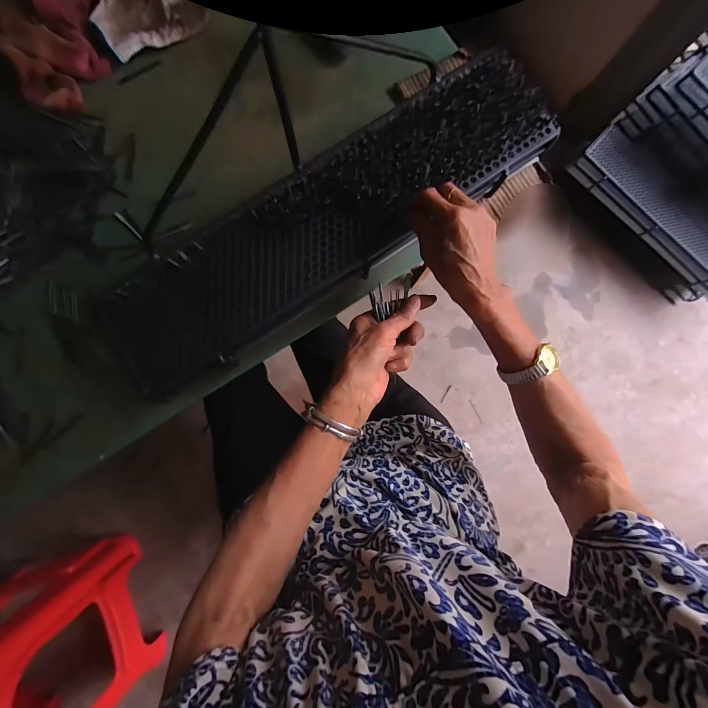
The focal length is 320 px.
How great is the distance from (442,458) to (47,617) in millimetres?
951

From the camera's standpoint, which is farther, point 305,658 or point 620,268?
point 620,268

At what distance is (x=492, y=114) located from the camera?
387 mm

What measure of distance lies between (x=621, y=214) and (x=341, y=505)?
48.83 inches

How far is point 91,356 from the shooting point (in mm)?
426

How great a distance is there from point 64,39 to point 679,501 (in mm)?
1817

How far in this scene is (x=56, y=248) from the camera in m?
0.436

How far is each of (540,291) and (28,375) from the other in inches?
50.76

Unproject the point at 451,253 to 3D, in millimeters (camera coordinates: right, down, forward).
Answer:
(97, -100, 320)

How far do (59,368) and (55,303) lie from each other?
86mm

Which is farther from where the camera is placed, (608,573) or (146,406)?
(146,406)

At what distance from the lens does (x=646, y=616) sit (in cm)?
19.2

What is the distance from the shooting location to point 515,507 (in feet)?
3.393

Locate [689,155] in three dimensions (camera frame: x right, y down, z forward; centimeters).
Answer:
(98.7, -58.6, 94.9)

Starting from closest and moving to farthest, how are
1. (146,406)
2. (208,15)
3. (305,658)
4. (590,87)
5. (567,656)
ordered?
(567,656)
(305,658)
(146,406)
(208,15)
(590,87)

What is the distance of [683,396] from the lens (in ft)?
3.612

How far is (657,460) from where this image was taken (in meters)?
1.081

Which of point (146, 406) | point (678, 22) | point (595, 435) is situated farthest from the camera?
point (678, 22)

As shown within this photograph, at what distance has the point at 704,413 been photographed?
1.099m

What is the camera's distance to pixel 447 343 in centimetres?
106.2

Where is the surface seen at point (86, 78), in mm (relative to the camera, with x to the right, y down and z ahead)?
(-379, -389, 456)

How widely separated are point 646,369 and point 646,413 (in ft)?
0.498

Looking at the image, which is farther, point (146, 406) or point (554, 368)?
point (146, 406)
